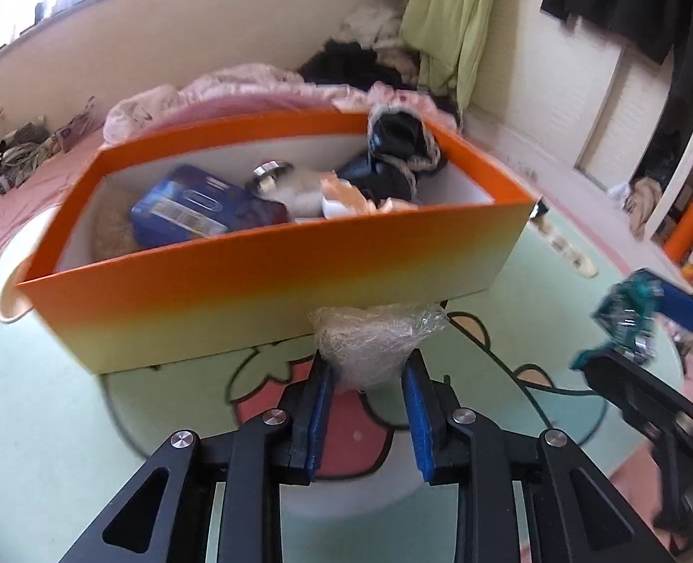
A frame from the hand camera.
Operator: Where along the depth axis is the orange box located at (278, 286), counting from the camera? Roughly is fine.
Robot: 11 cm
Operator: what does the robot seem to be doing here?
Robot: moving crumpled plastic to or from a box
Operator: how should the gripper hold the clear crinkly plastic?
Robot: pinch it gently but firmly so the light, crumpled plastic doesn't slip out.
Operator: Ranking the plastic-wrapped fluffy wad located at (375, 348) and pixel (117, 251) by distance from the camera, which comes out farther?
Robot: Pixel (117, 251)
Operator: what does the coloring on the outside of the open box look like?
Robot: orange fading into pale yellow
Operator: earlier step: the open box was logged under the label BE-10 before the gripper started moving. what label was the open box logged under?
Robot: BE-10
